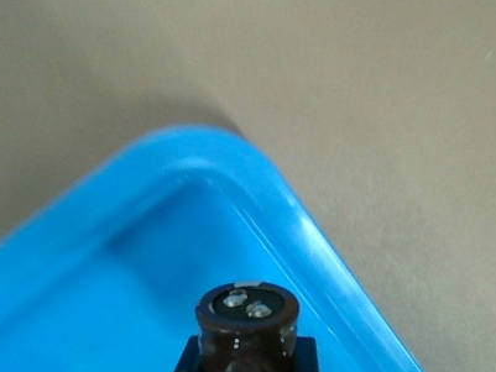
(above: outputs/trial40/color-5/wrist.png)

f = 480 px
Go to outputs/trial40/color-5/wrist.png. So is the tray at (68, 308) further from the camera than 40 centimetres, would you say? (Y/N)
N

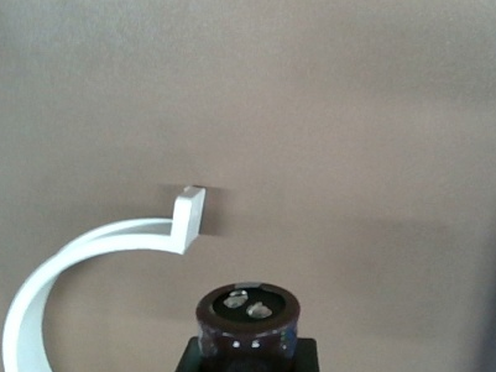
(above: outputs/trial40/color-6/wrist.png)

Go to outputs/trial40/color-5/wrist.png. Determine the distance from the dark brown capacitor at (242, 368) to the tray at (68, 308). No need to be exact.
about 11 centimetres

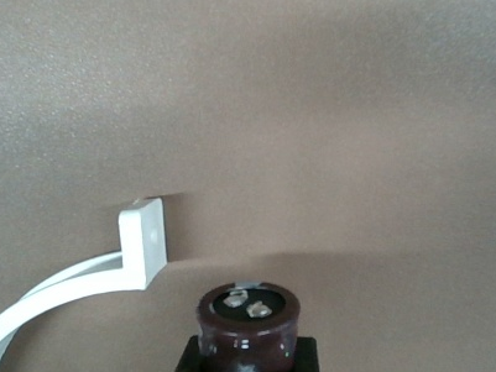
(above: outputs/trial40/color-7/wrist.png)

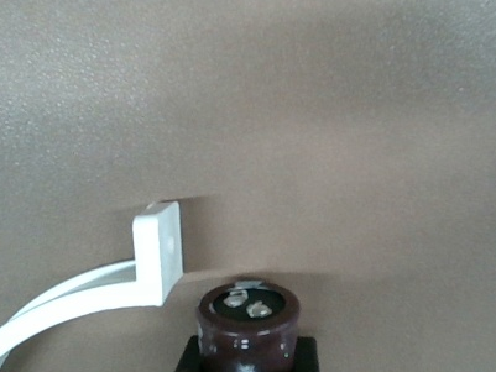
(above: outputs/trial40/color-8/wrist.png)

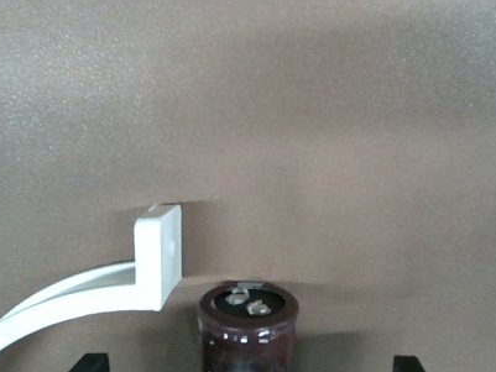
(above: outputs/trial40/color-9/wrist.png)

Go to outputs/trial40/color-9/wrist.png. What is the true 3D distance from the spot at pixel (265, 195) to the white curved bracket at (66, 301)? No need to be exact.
about 6 centimetres

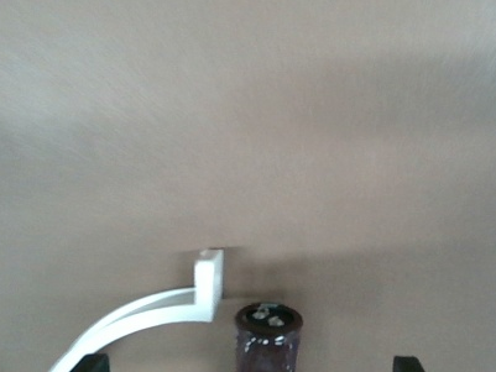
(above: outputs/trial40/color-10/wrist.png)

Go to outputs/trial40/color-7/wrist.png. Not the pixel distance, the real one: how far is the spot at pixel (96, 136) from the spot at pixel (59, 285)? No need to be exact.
about 5 centimetres

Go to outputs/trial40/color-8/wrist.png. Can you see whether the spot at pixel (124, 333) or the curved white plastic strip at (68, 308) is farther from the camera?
the spot at pixel (124, 333)

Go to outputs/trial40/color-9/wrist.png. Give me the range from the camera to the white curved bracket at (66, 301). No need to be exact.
about 13 centimetres

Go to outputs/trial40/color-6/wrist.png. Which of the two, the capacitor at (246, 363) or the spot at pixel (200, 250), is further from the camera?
the spot at pixel (200, 250)

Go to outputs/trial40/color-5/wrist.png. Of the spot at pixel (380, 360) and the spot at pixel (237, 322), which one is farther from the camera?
the spot at pixel (380, 360)

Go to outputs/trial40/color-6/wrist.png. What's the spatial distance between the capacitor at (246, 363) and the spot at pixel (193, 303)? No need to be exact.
about 13 centimetres

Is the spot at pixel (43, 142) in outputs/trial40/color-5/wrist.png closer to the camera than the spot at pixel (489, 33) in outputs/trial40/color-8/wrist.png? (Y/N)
N

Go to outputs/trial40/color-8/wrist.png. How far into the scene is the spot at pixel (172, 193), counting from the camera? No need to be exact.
about 15 centimetres

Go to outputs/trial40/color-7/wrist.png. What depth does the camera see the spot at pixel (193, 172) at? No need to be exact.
about 17 centimetres

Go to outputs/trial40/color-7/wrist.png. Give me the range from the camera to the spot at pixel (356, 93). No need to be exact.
about 16 centimetres

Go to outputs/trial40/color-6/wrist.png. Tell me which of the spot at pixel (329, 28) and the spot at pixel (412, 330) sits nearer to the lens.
the spot at pixel (329, 28)

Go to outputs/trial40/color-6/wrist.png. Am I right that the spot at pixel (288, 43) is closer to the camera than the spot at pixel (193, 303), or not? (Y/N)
Y

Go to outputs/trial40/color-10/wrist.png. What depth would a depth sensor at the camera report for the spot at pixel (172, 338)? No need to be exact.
about 23 centimetres

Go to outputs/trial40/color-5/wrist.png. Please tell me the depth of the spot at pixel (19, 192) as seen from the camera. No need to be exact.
about 20 centimetres

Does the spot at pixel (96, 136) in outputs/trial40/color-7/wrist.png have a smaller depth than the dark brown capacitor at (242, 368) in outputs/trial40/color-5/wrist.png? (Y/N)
N

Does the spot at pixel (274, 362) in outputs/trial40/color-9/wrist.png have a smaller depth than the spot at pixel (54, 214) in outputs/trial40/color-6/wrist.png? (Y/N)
Y

